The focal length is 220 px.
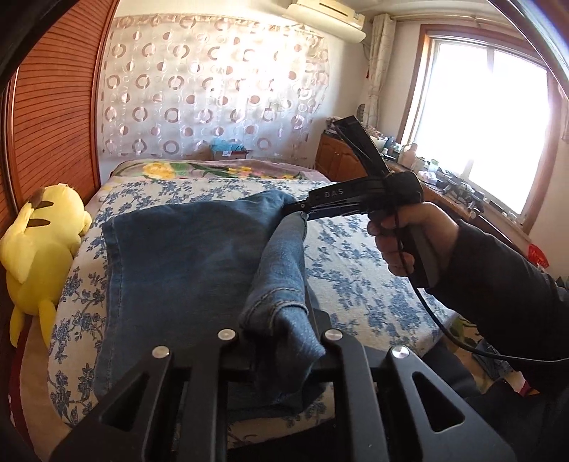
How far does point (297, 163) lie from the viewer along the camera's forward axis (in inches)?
92.17

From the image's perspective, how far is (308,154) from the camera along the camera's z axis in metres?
2.329

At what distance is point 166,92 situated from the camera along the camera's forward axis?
1435mm

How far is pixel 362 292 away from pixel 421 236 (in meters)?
0.113

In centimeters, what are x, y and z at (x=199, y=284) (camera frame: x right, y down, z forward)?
(-7.6, 4.4, 18.7)

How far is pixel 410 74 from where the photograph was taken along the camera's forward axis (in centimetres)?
142.8

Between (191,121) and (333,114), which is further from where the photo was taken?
(333,114)

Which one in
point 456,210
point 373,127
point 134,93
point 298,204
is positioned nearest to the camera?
point 298,204

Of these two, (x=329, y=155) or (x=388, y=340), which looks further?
(x=329, y=155)

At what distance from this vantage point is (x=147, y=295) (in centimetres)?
17.1

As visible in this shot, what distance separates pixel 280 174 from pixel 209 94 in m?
1.112

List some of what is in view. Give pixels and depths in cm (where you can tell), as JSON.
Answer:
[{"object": "bed", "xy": [355, 269], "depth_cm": 31.6}, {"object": "wooden headboard", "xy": [53, 117]}, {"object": "jeans", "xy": [184, 256], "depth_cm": 20.9}, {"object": "yellow plush toy", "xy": [39, 245]}]

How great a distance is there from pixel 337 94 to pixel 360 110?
0.328 meters

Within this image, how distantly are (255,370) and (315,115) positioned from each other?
2.446 m

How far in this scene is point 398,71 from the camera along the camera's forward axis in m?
1.536

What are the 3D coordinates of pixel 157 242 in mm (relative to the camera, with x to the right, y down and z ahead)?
(-135, 7, 209)

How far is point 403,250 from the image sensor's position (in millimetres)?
226

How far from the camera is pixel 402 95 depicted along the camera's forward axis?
5.255 ft
